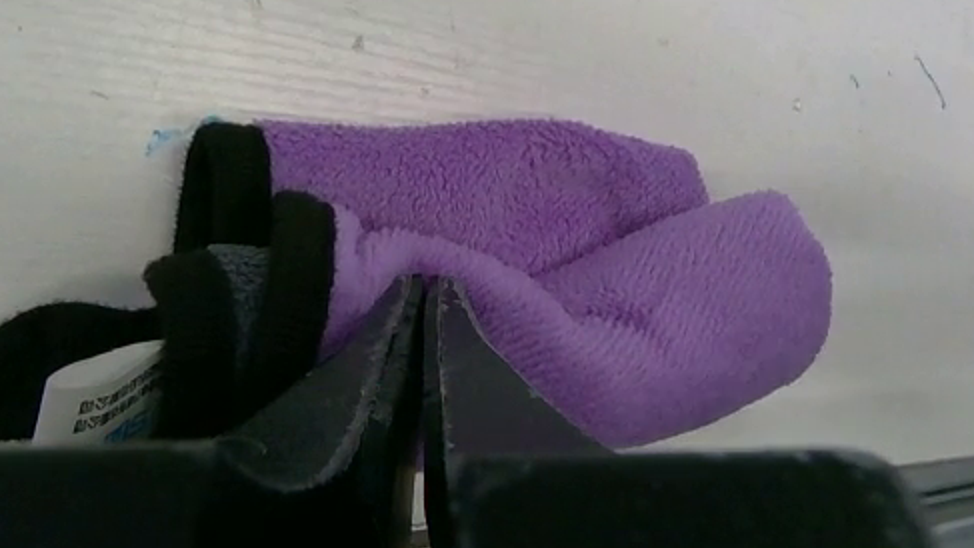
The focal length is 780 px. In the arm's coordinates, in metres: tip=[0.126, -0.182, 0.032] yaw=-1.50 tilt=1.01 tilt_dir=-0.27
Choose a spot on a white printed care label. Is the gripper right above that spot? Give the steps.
White printed care label: at (99, 401)
Where the gripper would land: (374, 289)
Gap right in the image ≈ -0.057 m
Gap up in the image ≈ -0.012 m
Image right, in the arm's axes = (cos(yaw), sin(yaw)) = (cos(-1.50), sin(-1.50)) = (0.071, -0.997)
Image up, in the arm's axes = (-sin(yaw), cos(yaw)) = (0.997, 0.071)
Move = gap right * image right + gap up * image up = -0.057 * (0.071, -0.997) + (-0.012) * (0.997, 0.071) = (-0.016, 0.056) m
Target = tip + move = (0.126, -0.182) + (-0.016, 0.056) = (0.110, -0.126) m
Length of the move = sqrt((-0.016)^2 + 0.056^2) = 0.058 m
Lined up (within 0.02 m)? 0.058 >= 0.02, so no
